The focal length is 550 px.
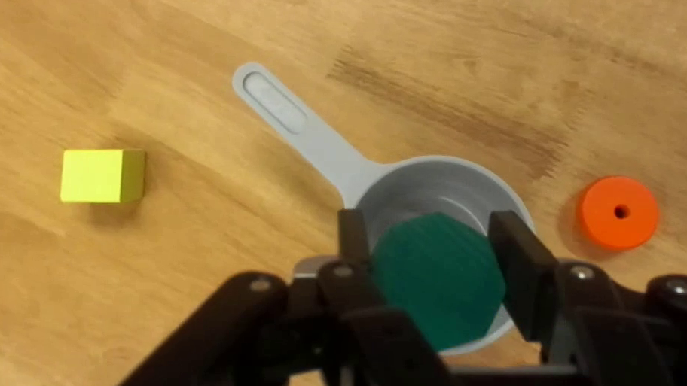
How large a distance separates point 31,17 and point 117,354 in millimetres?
214

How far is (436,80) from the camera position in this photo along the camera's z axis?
0.31 metres

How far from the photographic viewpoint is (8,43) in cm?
33.8

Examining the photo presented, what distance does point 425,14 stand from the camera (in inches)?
12.43

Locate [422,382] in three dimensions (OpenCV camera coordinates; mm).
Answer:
(12, 29, 85)

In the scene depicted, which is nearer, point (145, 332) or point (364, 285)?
point (364, 285)

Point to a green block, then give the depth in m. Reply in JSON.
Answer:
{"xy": [439, 287], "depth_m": 0.155}

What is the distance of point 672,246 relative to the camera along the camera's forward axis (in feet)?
0.95

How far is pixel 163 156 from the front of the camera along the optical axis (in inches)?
12.60

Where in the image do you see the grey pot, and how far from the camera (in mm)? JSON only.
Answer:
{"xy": [438, 185], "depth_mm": 258}

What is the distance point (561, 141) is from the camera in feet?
0.99

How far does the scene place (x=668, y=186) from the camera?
0.962 ft

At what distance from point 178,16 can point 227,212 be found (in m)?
0.12

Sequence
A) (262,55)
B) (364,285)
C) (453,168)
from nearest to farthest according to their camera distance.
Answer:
(364,285) → (453,168) → (262,55)

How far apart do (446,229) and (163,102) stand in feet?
0.73

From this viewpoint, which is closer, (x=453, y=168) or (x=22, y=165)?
(x=453, y=168)

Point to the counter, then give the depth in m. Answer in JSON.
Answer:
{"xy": [68, 43], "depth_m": 0.334}

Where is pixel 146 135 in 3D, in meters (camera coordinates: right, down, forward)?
(-0.116, -0.034, 0.323)

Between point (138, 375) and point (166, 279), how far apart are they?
0.755ft

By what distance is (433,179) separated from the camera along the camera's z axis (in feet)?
0.84
